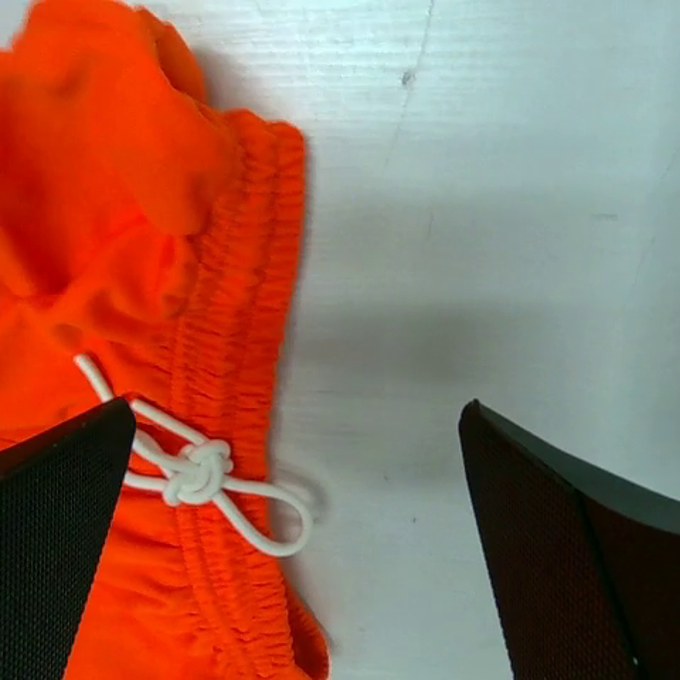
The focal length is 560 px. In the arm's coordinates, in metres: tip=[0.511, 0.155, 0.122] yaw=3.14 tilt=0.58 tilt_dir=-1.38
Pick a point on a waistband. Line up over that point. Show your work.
Waistband: at (240, 356)
Spot straight below the gripper: (333, 313)
Error right in the image: about -0.039 m
Error up in the image: about -0.017 m
Image right, in the arm's axes = (cos(yaw), sin(yaw)) = (cos(3.14), sin(3.14)) = (-1.000, 0.002)
Image up, in the arm's axes = (-sin(yaw), cos(yaw)) = (-0.002, -1.000)
Move = error right * image right + error up * image up = -0.039 * (-1.000, 0.002) + (-0.017) * (-0.002, -1.000) = (0.039, 0.017) m
Target = tip + move = (0.511, 0.155) + (0.039, 0.017) = (0.550, 0.172) m
Distance to move = sqrt(0.039^2 + 0.017^2) = 0.043 m
Lined up already (within 0.02 m)? 0.043 >= 0.02, so no
